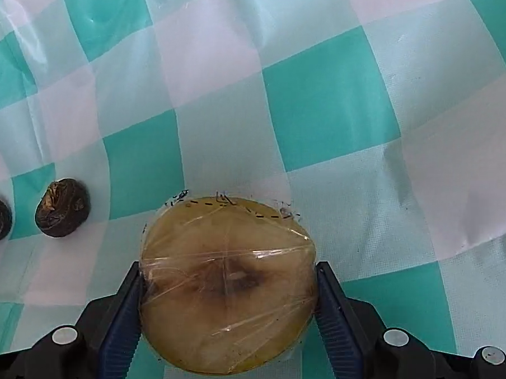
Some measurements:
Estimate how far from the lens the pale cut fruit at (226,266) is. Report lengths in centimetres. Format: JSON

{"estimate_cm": 10.5}

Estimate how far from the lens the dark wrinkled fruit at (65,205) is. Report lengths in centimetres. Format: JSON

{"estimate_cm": 20.0}

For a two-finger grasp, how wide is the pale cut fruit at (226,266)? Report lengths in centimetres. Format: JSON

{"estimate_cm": 5.4}

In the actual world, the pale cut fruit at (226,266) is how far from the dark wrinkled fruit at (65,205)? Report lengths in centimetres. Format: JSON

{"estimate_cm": 14.1}

